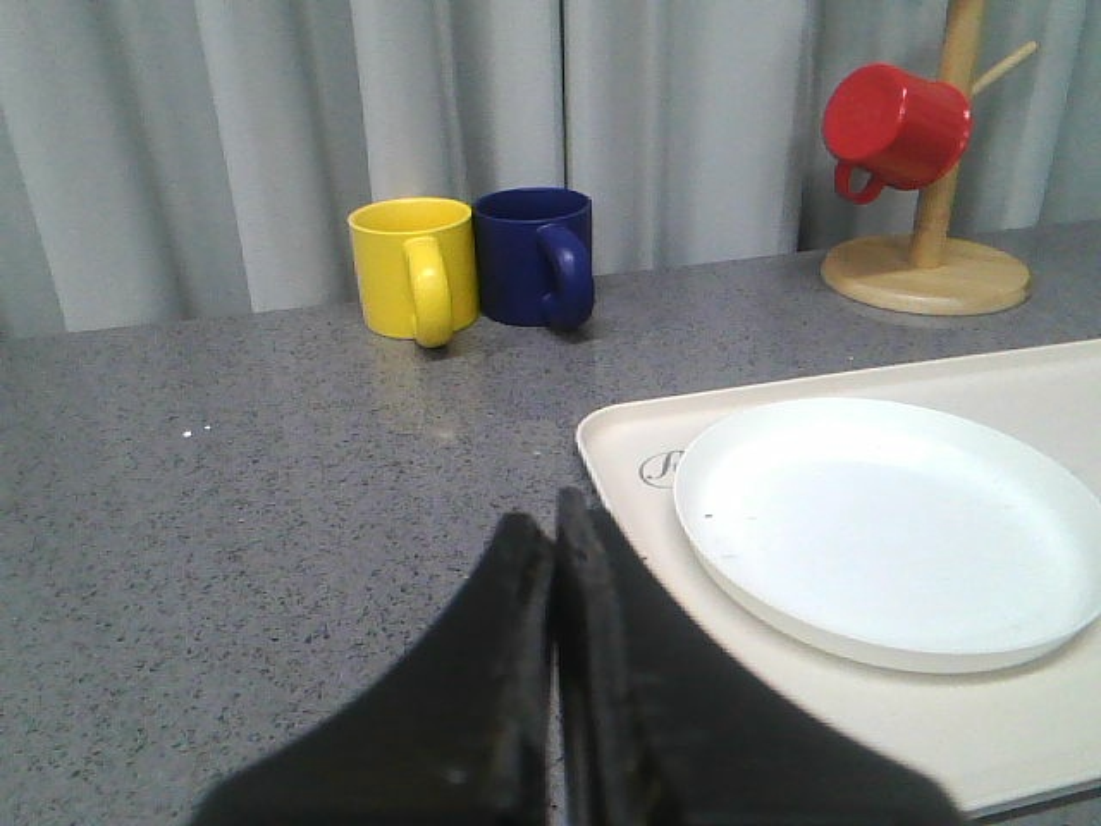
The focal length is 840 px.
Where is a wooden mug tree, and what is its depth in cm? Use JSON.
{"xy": [931, 274], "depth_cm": 64.2}
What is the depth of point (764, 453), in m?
0.448
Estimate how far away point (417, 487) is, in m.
0.443
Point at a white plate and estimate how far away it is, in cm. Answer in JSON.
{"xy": [904, 537], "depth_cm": 38.6}
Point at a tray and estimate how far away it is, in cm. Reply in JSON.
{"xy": [1010, 739], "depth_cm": 29.1}
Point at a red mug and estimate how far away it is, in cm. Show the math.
Location: (897, 124)
Edges: (883, 65), (912, 189)
Apparent size = √((912 − 883)² + (189 − 65)²) = 127 px
True size ≈ 8.7 cm
Distance = focal length × true size ÷ apparent size = 840 × 8.7 ÷ 127 = 57.5 cm
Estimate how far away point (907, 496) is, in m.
0.413
